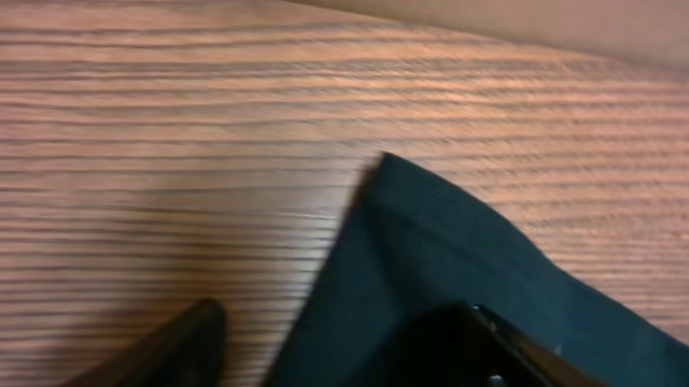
> Up or down, and how much, to bring the fingers in line with the fabric located at (x=429, y=253) in the wrist camera picture in cm?
0.1 up
> The fabric located at (x=429, y=253) on the left side of the tool?
no
